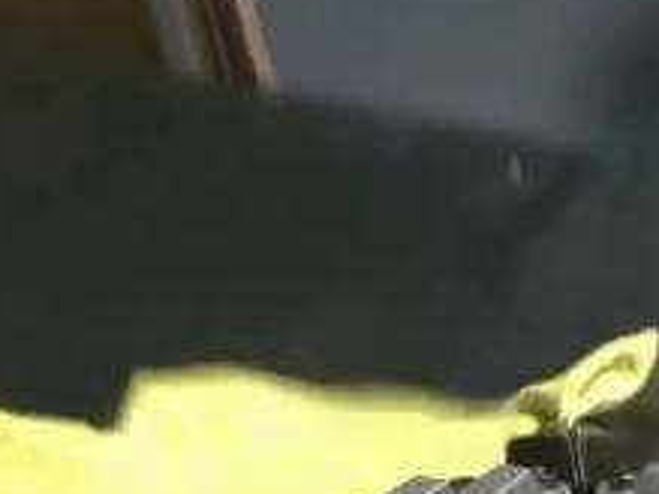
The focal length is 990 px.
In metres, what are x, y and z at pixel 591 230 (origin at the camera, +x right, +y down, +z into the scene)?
(0.105, -0.007, 0.387)

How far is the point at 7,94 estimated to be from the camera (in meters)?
0.549

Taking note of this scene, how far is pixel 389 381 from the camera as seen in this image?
0.344m

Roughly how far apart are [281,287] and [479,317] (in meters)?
0.079

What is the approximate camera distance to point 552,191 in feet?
1.347

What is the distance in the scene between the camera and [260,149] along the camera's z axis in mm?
471

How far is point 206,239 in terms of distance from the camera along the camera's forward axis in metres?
0.423

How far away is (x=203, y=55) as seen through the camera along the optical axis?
1264 millimetres

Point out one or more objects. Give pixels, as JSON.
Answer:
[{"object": "shirt", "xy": [615, 375]}]

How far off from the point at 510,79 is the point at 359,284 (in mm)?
1847

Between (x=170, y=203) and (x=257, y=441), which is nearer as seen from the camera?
(x=257, y=441)

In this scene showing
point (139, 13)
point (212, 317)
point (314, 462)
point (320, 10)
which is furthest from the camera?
point (320, 10)

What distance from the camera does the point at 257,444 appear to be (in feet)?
1.045

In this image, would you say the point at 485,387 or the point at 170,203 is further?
the point at 170,203

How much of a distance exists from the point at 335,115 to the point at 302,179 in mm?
52

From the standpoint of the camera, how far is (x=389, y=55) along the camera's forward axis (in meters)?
2.315

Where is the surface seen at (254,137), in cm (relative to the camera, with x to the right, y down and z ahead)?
(-3.3, -5.2, 47.9)

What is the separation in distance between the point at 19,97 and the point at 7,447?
25.5 centimetres
